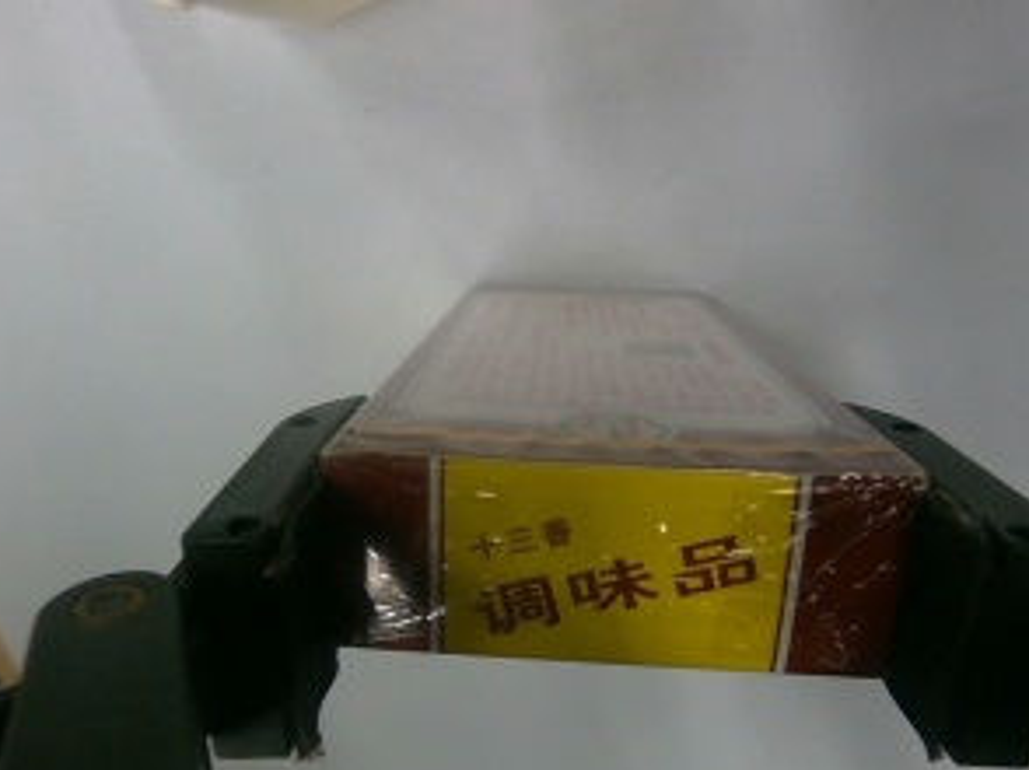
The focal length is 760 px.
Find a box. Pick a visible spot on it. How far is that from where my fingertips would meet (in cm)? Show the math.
Where the fingertips would meet: at (576, 463), depth ~ 11.2 cm
Box: at (624, 498), depth ~ 7.3 cm
Ahead = object depth - fingertip depth = 7.3 - 11.2 = -3.9 cm
Right of the fingertips ~ 0.1 cm
Down from the fingertips ~ 0.1 cm
Straight-line distance = sqrt(ahead**2 + right**2 + down**2) = sqrt((-3.9)**2 + 0.1**2 + 0.1**2) = 3.9 cm
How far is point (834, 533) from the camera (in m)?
0.07
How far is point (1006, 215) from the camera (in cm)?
17.6
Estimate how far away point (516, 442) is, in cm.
7.7
